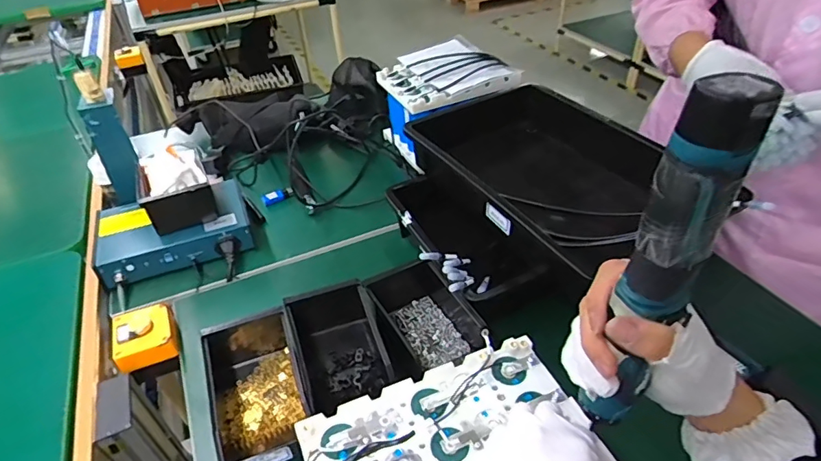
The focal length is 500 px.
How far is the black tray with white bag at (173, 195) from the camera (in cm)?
81.8
